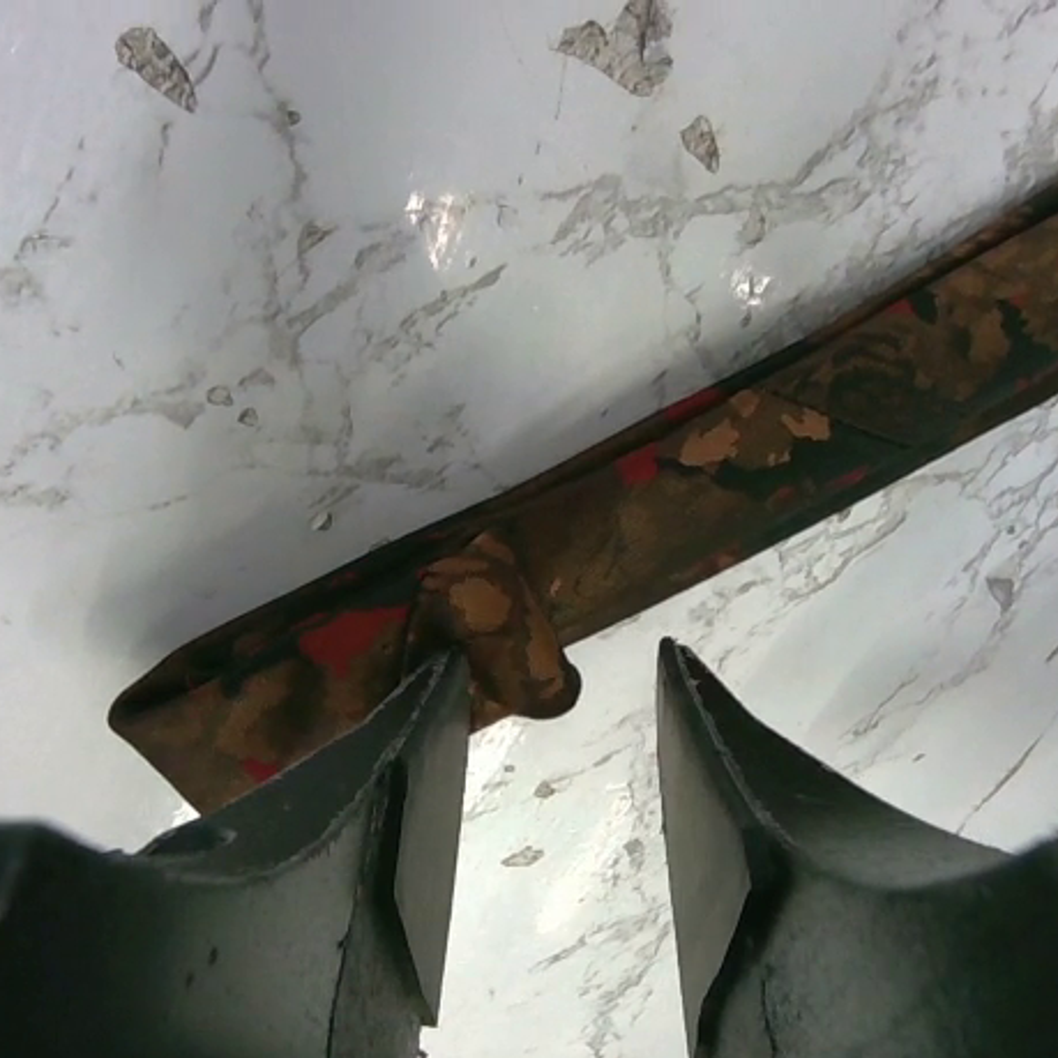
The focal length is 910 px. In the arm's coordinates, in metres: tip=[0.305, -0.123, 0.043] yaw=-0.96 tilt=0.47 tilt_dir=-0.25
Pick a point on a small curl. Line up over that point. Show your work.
Small curl: at (494, 641)
Where the gripper would land: (549, 650)
Gap right in the picture: about -0.008 m
Gap up in the picture: about 0.002 m
Picture right, in the arm's axes = (cos(yaw), sin(yaw)) = (cos(-0.96), sin(-0.96)) = (0.574, -0.819)
Picture up, in the arm's axes = (-sin(yaw), cos(yaw)) = (0.819, 0.574)
Move = gap right * picture right + gap up * picture up = -0.008 * (0.574, -0.819) + 0.002 * (0.819, 0.574) = (-0.003, 0.008) m
New position = tip + move = (0.305, -0.123) + (-0.003, 0.008) = (0.302, -0.115) m
Distance to move = sqrt((-0.003)^2 + 0.008^2) = 0.009 m
Lined up to begin with (within 0.02 m)? 0.009 < 0.02, so yes
